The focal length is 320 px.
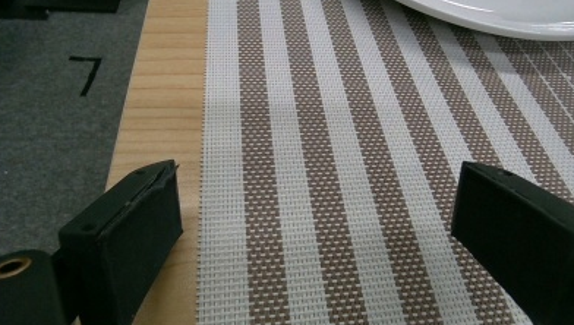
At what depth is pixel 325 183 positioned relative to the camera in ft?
0.37

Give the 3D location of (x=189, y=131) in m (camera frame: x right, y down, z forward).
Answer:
(-0.037, -0.012, 0.120)

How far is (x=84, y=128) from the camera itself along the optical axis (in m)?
0.86

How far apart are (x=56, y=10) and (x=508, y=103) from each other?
55.19 inches

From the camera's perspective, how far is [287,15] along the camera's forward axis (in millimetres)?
160

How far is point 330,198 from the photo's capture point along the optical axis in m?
0.11

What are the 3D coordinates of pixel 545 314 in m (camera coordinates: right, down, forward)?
(0.051, 0.030, 0.063)

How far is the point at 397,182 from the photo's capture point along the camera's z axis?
117 mm

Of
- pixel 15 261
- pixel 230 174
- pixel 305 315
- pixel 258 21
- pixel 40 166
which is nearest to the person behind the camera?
pixel 15 261

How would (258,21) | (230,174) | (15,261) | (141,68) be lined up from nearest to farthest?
(15,261), (230,174), (141,68), (258,21)

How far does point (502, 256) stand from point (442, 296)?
0.03m

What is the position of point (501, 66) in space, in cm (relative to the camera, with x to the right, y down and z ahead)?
(10.7, -4.8, 15.6)

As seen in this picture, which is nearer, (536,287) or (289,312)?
(536,287)

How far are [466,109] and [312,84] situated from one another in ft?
0.23

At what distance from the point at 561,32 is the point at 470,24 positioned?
43 mm

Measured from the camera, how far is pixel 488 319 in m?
0.10

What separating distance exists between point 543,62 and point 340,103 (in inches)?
4.56

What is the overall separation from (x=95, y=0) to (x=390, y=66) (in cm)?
132.2

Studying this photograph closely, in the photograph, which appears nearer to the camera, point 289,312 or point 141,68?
point 289,312

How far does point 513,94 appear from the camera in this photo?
0.479ft

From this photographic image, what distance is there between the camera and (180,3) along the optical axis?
15.9 cm

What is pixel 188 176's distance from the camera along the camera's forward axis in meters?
0.11

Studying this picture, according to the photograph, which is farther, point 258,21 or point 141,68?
point 258,21
